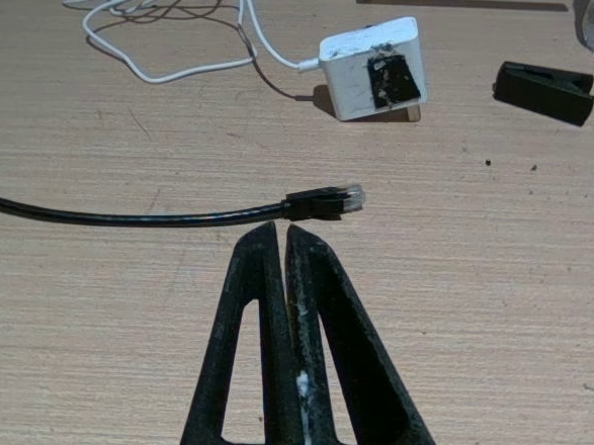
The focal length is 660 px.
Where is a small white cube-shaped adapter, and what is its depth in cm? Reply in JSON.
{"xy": [369, 59], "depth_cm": 42.1}
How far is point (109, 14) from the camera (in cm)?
57.1
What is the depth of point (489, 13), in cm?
56.9
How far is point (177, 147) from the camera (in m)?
0.440
